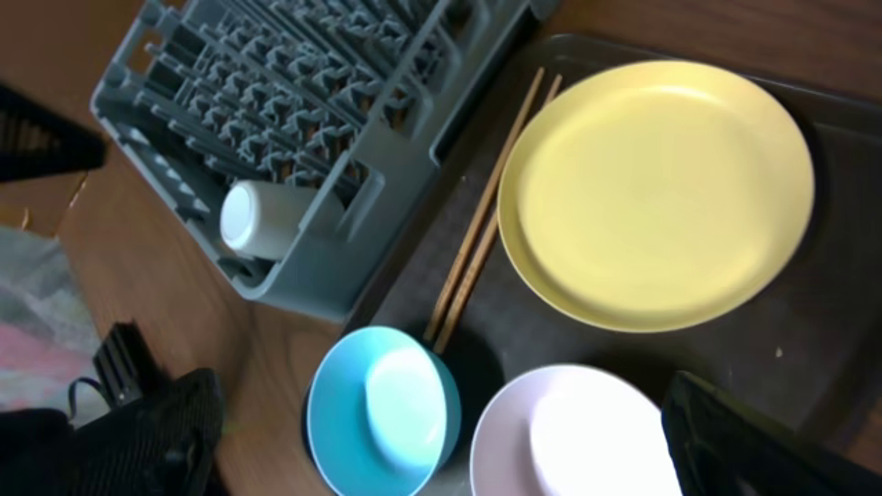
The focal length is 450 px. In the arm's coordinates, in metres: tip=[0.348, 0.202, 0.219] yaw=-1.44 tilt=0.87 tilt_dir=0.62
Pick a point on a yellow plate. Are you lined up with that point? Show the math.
Yellow plate: at (656, 188)
Going straight down, the gripper lands at: (605, 399)
Gap right in the image ≈ 0.043 m
Gap up in the image ≈ 0.135 m
Image right, in the arm's axes = (cos(yaw), sin(yaw)) = (cos(-1.44), sin(-1.44)) = (0.130, -0.991)
Image up, in the arm's axes = (-sin(yaw), cos(yaw)) = (0.991, 0.130)
Move = gap right × image right + gap up × image up = 0.043 × (0.130, -0.991) + 0.135 × (0.991, 0.130) = (0.139, -0.025) m
Goal = tip + move = (0.348, 0.202) + (0.139, -0.025) = (0.487, 0.177) m
Length of the move = √(0.139² + (-0.025)²) = 0.141 m
Lined up (within 0.02 m)? 0.141 ≥ 0.02, so no
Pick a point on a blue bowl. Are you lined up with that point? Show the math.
Blue bowl: at (383, 414)
Going straight down, the gripper lands at: (605, 399)
Gap right in the image ≈ -0.174 m
Gap up in the image ≈ -0.014 m
Image right, in the arm's axes = (cos(yaw), sin(yaw)) = (cos(-1.44), sin(-1.44)) = (0.130, -0.991)
Image up, in the arm's axes = (-sin(yaw), cos(yaw)) = (0.991, 0.130)
Move = gap right × image right + gap up × image up = -0.174 × (0.130, -0.991) + (-0.014) × (0.991, 0.130) = (-0.036, 0.171) m
Goal = tip + move = (0.348, 0.202) + (-0.036, 0.171) = (0.312, 0.373) m
Length of the move = √((-0.036)² + 0.171²) = 0.175 m
Lined up (within 0.02 m)? 0.175 ≥ 0.02, so no
